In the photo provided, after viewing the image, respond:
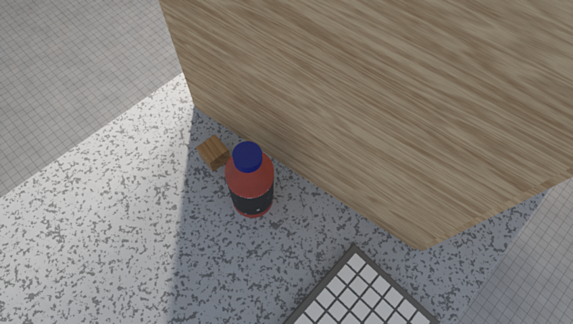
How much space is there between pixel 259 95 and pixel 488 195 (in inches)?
9.38

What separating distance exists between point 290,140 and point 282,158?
0.204 ft

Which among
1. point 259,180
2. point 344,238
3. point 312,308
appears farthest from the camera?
point 344,238

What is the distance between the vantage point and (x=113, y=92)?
4.735ft

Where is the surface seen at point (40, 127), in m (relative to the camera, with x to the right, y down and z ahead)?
(-0.936, -0.130, 1.364)

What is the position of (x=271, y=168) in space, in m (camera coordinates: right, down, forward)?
(-0.017, 0.007, 0.393)

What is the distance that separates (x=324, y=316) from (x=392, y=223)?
0.452 ft

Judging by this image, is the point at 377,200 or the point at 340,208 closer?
the point at 377,200

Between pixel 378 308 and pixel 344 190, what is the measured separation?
0.466ft

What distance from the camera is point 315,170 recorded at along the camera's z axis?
0.456 metres

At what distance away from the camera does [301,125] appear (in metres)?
0.386

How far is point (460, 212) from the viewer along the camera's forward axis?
33.5 cm

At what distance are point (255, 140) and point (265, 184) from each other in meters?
0.123

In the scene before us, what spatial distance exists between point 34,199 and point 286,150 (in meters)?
0.335

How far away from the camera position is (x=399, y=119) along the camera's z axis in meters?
0.285

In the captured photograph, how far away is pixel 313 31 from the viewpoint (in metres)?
0.265

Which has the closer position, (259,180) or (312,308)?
(259,180)

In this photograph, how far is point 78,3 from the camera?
1636 mm

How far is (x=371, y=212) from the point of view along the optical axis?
17.89 inches

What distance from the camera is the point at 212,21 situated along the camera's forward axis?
33.4 centimetres

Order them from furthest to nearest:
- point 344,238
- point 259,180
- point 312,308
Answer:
point 344,238
point 312,308
point 259,180

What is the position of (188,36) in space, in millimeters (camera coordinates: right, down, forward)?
(-105, -134, 382)

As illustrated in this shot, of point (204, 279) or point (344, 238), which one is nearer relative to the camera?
point (204, 279)
